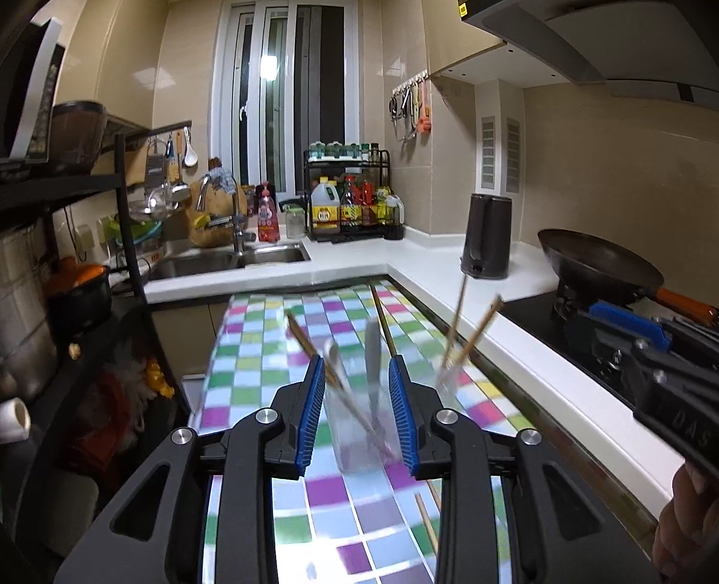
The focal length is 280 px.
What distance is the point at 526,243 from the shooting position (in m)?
1.004

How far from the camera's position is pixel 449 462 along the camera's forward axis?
6.1 cm

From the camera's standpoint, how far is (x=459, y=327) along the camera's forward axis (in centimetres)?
56.8

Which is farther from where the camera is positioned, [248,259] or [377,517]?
[248,259]

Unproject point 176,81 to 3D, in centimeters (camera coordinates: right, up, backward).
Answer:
(-90.1, 103.8, -87.7)

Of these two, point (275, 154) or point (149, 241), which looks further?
point (275, 154)

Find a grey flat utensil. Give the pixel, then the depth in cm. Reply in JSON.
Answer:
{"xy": [371, 356], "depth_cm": 27.9}

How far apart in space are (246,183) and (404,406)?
147.9 cm

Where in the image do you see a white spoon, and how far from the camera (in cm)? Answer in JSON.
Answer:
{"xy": [334, 361], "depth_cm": 26.0}

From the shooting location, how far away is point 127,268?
2.071 feet

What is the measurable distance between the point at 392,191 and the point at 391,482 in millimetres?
1228

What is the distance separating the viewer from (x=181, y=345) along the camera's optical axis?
2.655ft

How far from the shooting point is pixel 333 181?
1244mm

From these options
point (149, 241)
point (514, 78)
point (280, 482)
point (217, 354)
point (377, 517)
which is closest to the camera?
point (377, 517)

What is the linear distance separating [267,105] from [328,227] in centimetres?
75.9

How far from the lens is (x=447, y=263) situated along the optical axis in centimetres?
92.0

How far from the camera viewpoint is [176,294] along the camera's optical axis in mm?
743

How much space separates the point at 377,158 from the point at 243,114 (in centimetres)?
74.6

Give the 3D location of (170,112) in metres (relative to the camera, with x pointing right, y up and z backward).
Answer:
(-0.918, 0.876, -0.935)
